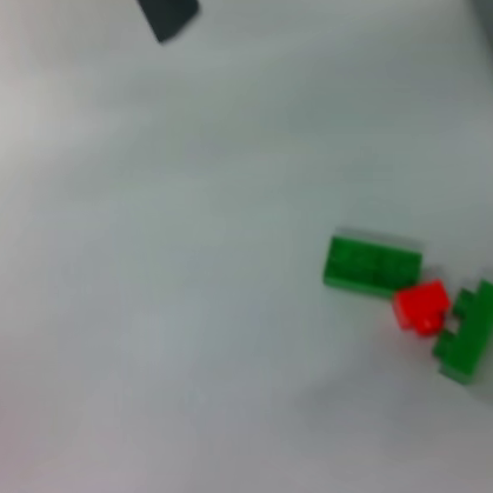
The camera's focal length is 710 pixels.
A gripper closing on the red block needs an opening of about 1.7 centimetres.
